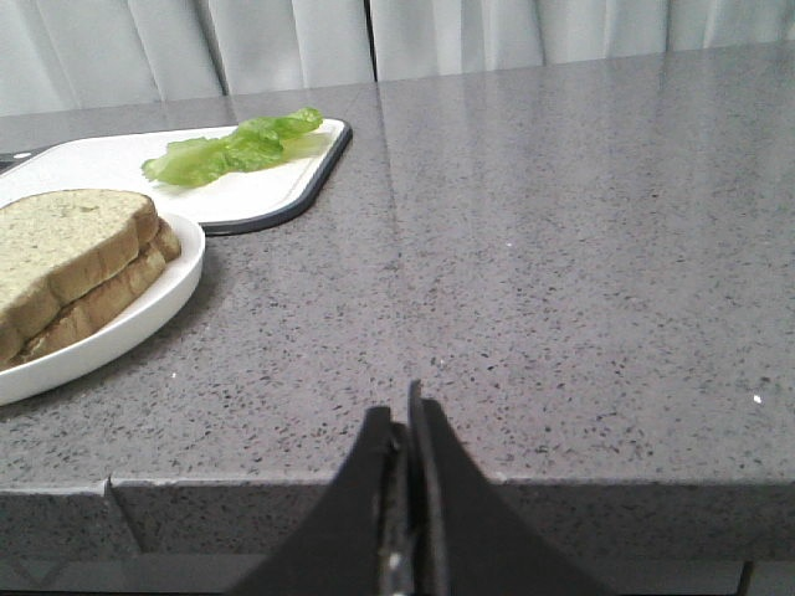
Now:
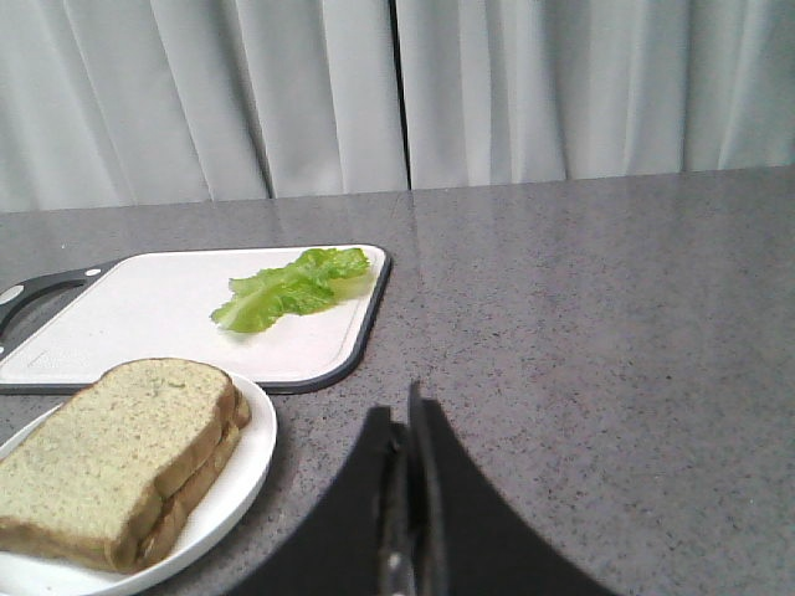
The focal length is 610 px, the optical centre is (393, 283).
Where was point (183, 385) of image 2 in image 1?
[96, 207]
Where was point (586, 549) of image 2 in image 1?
[561, 334]
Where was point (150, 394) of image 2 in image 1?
[57, 215]
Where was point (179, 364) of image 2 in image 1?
[95, 193]
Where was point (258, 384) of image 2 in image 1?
[192, 225]
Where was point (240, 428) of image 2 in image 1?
[167, 260]
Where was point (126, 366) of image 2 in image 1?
[33, 198]
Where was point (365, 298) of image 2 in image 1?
[320, 156]
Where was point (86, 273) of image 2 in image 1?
[14, 156]
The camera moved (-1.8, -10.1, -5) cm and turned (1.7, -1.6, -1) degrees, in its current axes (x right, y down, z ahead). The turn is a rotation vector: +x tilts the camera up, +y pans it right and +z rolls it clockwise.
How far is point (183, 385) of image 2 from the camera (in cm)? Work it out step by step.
Match in image 1: (96, 207)
Lens distortion: small
Without the rotation = (96, 207) rotated by (-1.7, 1.6, 1) degrees = (119, 221)
Shift in y = 221 - 385 = -164 px
Pixels from centre = 221 - 283 = -62 px
Depth = (focal length * move down - pixels from centre * move ahead) / shift = (610 * (-10.1) - (-62) * (-5)) / (-164) = (-6161 - 310) / (-164) = -6471 / (-164) = 39.5 cm
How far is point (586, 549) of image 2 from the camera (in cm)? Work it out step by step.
Match in image 1: (561, 334)
Lens distortion: small
Without the rotation = (561, 334) rotated by (-1.7, 1.6, 1) degrees = (579, 356)
Shift in y = 356 - 549 = -193 px
Pixels from centre = 356 - 283 = 73 px
Depth = (focal length * move down - pixels from centre * move ahead) / shift = (610 * (-10.1) - 73 * (-5)) / (-193) = (-6161 - (-365)) / (-193) = -5796 / (-193) = 30.0 cm
